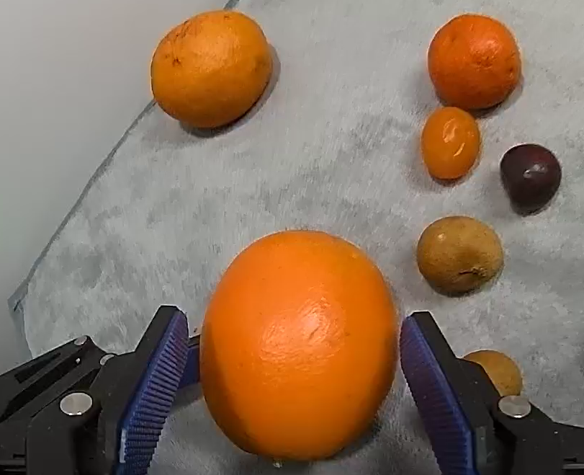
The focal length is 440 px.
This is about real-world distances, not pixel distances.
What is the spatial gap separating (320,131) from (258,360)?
125mm

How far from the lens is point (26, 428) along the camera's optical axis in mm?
73

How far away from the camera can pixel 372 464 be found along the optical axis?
0.453 feet

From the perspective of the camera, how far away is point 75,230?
28.3 cm

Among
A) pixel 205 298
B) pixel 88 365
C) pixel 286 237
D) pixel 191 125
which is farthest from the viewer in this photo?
pixel 191 125

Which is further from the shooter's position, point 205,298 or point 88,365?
point 205,298

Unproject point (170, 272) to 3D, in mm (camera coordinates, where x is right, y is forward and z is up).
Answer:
(-62, 220, -18)

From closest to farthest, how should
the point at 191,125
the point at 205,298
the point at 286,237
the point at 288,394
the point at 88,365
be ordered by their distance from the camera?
the point at 288,394 < the point at 286,237 < the point at 88,365 < the point at 205,298 < the point at 191,125

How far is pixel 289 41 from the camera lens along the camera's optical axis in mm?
245

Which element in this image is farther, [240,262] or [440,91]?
[440,91]

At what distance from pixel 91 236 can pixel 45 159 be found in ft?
0.241

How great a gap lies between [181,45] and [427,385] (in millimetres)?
202

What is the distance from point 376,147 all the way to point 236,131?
0.286 feet

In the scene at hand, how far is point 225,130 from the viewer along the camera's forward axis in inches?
9.61

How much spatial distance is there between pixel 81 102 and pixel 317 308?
25.1 cm

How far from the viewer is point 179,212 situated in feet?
0.764

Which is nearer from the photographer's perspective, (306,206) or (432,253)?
(432,253)

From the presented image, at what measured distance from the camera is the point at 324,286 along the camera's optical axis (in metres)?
0.121

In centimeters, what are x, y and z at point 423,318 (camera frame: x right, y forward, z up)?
(3.4, 11.1, -2.1)

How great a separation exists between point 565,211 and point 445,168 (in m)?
0.049

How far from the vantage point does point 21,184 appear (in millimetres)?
278

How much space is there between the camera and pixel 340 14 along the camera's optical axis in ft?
0.757

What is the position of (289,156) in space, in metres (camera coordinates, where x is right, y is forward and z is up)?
(-0.001, 0.210, 0.038)
